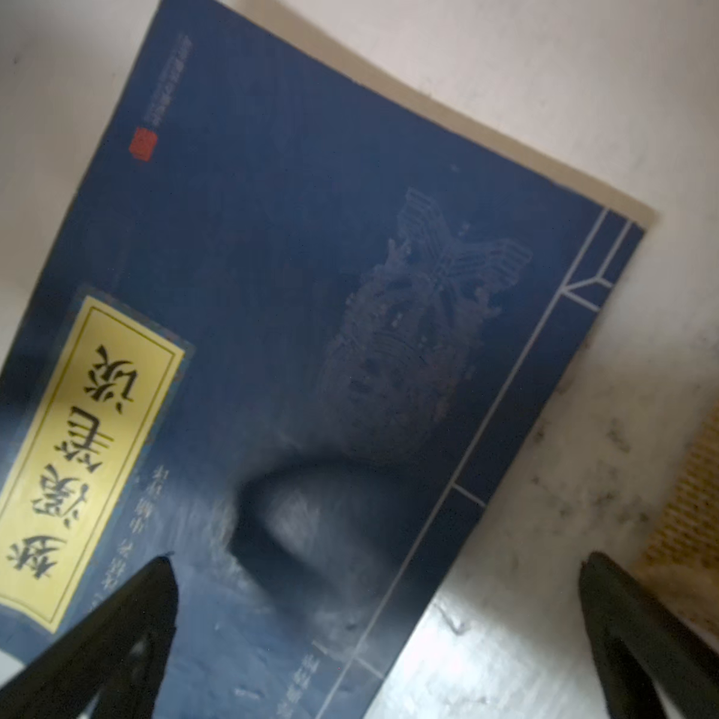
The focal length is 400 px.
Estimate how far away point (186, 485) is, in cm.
11.4
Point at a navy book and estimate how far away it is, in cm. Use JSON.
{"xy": [322, 290], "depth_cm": 10.5}
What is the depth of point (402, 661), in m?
0.111
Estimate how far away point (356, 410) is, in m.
0.103
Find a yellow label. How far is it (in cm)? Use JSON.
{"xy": [106, 390], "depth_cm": 11.4}
